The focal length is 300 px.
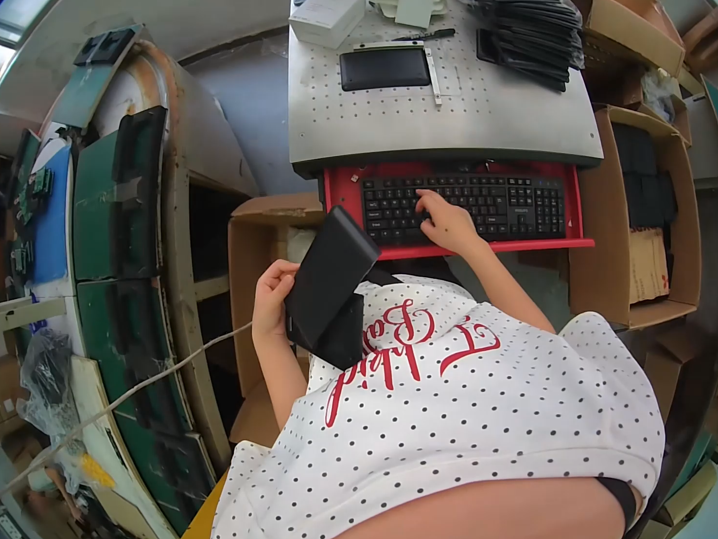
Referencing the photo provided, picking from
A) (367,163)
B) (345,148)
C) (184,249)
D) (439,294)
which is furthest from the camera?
(184,249)

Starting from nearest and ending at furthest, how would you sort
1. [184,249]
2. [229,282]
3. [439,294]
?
[439,294] → [184,249] → [229,282]

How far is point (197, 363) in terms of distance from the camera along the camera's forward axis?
0.679m

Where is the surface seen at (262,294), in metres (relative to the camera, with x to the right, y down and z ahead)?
(-0.129, 0.032, 0.385)

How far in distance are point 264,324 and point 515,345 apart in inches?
12.22

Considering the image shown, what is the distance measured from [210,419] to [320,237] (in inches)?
27.26

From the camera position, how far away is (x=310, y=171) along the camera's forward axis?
544 mm

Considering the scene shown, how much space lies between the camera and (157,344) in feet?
1.798

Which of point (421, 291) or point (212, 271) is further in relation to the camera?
point (212, 271)

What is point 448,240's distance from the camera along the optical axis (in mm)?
444

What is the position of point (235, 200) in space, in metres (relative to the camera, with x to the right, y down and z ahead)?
(-1.089, -0.614, 2.429)

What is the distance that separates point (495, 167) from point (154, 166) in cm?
74.4

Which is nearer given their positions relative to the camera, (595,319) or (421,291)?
(595,319)

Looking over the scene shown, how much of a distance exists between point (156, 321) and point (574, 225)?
0.969m

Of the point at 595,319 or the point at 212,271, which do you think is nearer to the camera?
the point at 595,319

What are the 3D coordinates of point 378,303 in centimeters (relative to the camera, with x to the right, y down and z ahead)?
(2.5, 4.5, 38.9)

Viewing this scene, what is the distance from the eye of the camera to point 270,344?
39.0 centimetres

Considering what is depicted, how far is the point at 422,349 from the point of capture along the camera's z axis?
24.7 cm

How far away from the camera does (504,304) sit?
0.385 metres

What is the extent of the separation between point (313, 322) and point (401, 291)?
125mm

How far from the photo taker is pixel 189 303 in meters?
0.691

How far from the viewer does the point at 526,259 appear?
1184mm

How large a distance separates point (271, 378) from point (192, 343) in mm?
430
